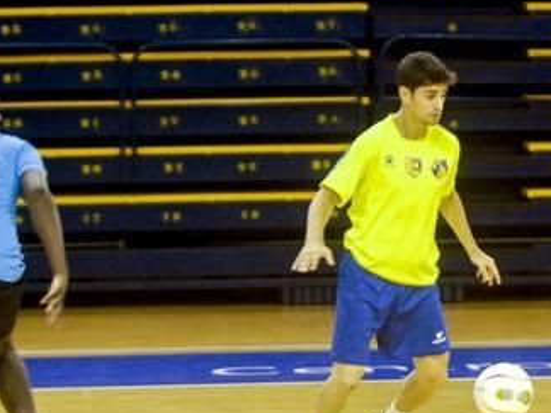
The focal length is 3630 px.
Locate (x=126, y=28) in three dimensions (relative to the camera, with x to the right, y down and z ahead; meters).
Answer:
(-1.17, -1.40, 28.62)

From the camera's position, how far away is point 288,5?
2899cm

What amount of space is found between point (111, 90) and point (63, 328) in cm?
461

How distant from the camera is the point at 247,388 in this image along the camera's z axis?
1889 centimetres

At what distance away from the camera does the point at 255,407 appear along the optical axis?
1761cm

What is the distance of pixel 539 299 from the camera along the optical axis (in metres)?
27.5

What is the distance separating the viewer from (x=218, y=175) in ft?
89.9

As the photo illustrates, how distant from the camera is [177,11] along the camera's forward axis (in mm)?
28776

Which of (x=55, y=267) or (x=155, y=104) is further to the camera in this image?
(x=155, y=104)

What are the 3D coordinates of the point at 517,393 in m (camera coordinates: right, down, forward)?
(0.94, 0.73, 14.07)

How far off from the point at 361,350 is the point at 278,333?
32.4 ft

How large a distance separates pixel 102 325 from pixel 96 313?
1.54 m

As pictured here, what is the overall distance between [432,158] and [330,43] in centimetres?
1455

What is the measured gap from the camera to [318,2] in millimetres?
29636

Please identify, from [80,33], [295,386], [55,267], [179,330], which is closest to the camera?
[55,267]

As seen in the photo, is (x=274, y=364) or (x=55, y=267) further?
(x=274, y=364)

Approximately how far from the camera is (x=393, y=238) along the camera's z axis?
13.8 m

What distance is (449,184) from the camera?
1403 centimetres

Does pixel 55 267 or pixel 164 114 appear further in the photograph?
pixel 164 114

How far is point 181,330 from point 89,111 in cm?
398

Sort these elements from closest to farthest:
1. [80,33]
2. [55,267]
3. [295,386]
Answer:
[55,267], [295,386], [80,33]

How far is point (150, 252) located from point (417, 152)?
13.1 m

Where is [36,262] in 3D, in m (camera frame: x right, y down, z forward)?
(-1.76, 0.41, 26.86)
